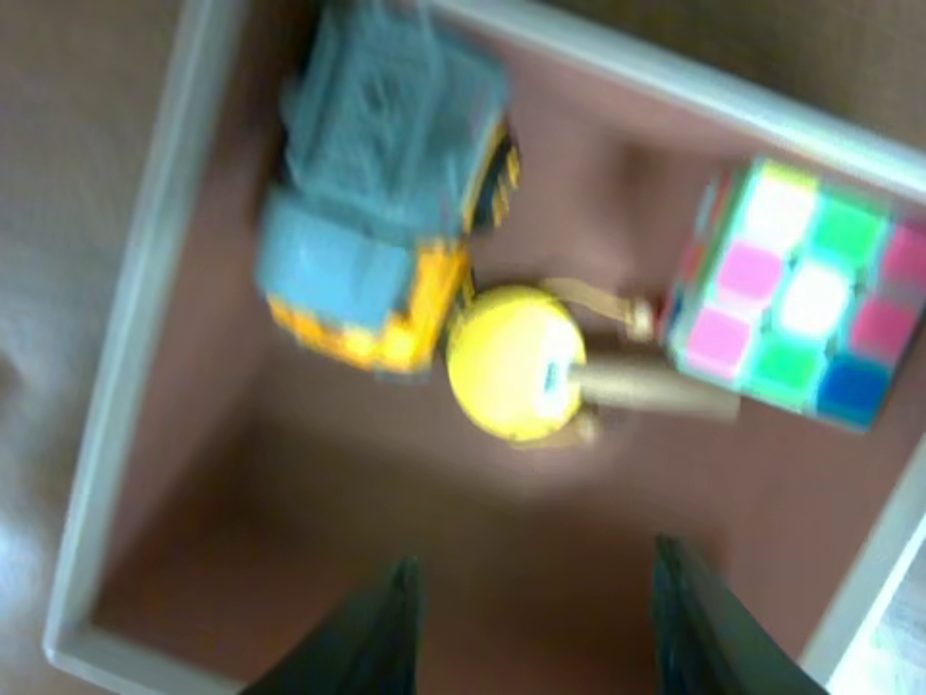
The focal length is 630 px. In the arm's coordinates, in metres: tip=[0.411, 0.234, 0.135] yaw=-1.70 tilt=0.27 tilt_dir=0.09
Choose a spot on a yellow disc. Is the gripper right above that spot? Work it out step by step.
Yellow disc: at (514, 340)
Spot straight below the gripper: (543, 383)
Error right in the picture ≈ -0.011 m
Error up in the picture ≈ 0.016 m
Picture right, in the arm's axes = (cos(yaw), sin(yaw)) = (cos(-1.70), sin(-1.70)) = (-0.129, -0.992)
Picture up, in the arm's axes = (-sin(yaw), cos(yaw)) = (0.992, -0.129)
Move = error right × picture right + error up × picture up = -0.011 × (-0.129, -0.992) + 0.016 × (0.992, -0.129) = (0.017, 0.009) m
Target = tip + move = (0.411, 0.234) + (0.017, 0.009) = (0.428, 0.243) m
Distance to move = √(0.017² + 0.009²) = 0.019 m
Lined up (within 0.02 m)? 0.019 < 0.02, so yes
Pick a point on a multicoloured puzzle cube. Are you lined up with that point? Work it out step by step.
Multicoloured puzzle cube: at (815, 269)
Spot straight below the gripper: (543, 383)
Error right in the picture ≈ 0.072 m
Error up in the picture ≈ 0.044 m
Picture right, in the arm's axes = (cos(yaw), sin(yaw)) = (cos(-1.70), sin(-1.70)) = (-0.129, -0.992)
Picture up, in the arm's axes = (-sin(yaw), cos(yaw)) = (0.992, -0.129)
Move = error right × picture right + error up × picture up = 0.072 × (-0.129, -0.992) + 0.044 × (0.992, -0.129) = (0.034, -0.077) m
Target = tip + move = (0.411, 0.234) + (0.034, -0.077) = (0.445, 0.157) m
Distance to move = √(0.034² + (-0.077)²) = 0.084 m
Lined up (within 0.02 m)? 0.084 ≥ 0.02, so no
